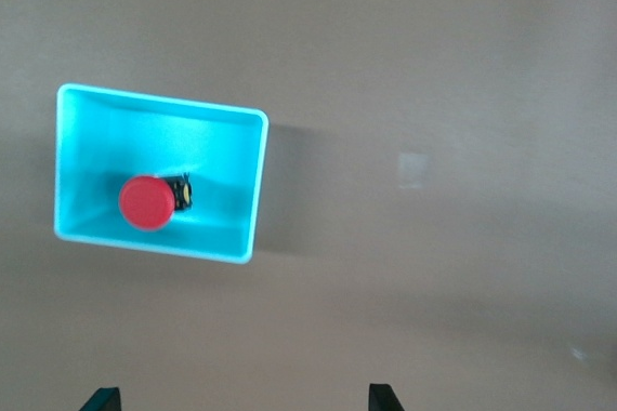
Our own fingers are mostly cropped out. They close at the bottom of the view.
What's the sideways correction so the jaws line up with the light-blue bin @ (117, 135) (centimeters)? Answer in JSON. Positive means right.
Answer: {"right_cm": -12.3}
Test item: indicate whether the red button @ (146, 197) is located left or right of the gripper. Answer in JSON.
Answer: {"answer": "left"}
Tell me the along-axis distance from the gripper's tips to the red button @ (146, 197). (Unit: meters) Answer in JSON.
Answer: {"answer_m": 0.131}
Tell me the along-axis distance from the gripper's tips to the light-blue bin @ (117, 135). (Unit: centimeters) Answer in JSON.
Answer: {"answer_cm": 20.2}
